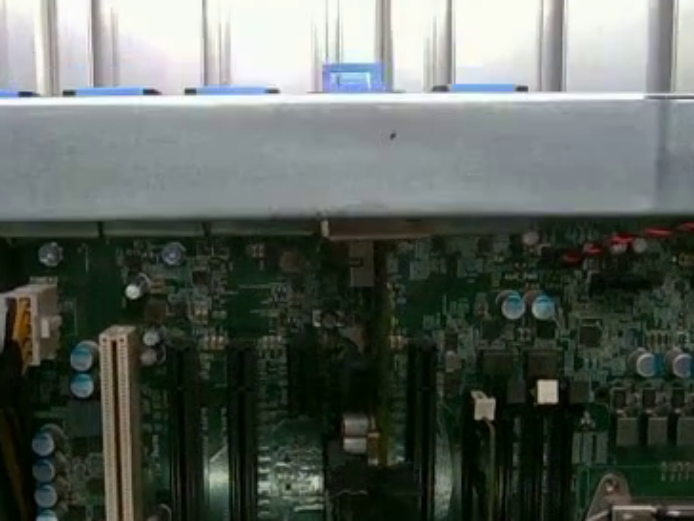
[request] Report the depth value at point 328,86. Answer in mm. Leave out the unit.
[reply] 138
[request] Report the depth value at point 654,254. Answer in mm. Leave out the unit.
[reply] 256
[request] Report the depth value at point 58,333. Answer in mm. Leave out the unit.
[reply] 249
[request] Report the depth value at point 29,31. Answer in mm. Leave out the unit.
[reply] 264
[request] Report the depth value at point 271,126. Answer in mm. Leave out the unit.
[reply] 101
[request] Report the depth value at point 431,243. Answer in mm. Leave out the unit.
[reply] 255
